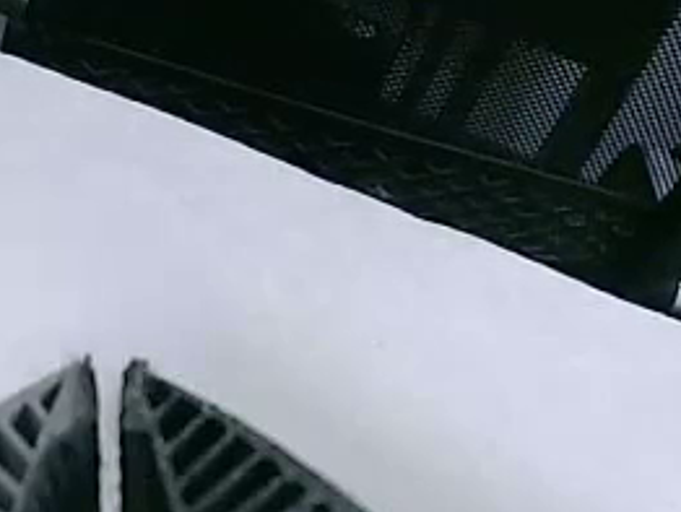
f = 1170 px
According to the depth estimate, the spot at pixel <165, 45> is 25.7 in from the camera.
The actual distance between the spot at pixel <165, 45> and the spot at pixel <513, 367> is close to 13.6 in.
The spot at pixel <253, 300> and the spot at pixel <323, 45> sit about 12.1 in from each other.
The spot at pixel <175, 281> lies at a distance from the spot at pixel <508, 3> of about 12.6 in.
